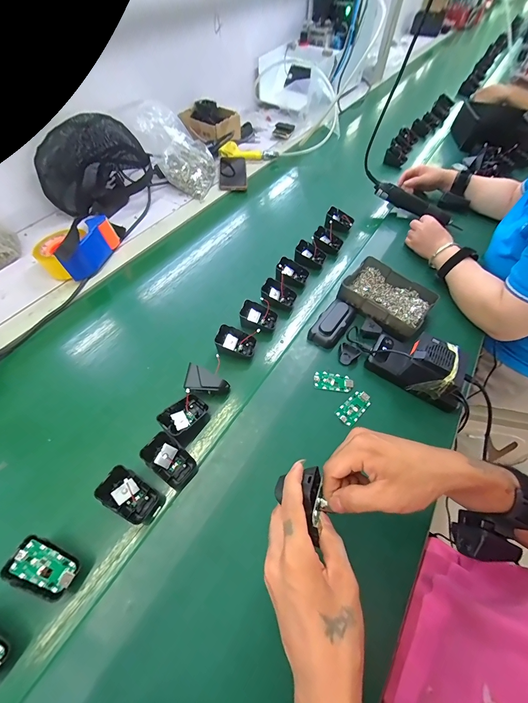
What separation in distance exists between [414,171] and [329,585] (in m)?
0.927

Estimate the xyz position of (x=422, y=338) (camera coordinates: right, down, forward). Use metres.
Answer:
(0.257, -0.021, 0.475)

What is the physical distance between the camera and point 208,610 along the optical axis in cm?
35.1

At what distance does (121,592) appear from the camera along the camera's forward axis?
1.069ft

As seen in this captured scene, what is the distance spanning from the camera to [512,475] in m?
0.292

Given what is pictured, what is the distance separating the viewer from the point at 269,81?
1.113 metres

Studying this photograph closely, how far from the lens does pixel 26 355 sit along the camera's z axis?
0.581m

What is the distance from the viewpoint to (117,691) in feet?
0.982

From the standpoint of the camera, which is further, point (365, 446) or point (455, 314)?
point (455, 314)

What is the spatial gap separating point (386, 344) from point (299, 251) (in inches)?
10.69

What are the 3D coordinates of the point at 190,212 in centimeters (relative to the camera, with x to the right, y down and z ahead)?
(-19.2, -36.2, 76.5)

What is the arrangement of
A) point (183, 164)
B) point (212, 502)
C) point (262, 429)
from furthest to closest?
point (183, 164) > point (262, 429) > point (212, 502)

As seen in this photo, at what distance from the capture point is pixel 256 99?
112.9 cm

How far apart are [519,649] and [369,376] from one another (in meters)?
0.338

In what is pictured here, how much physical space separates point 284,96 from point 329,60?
0.195m

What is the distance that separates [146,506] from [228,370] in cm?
23.0

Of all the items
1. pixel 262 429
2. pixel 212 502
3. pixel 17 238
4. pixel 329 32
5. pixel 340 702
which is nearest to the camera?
pixel 340 702

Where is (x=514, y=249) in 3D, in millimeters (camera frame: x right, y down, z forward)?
(478, -196, 560)

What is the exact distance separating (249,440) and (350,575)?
0.221 meters

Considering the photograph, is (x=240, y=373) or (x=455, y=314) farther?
(x=455, y=314)

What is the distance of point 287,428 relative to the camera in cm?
44.6

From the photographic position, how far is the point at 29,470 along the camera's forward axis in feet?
1.722

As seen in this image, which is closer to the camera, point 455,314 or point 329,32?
point 455,314
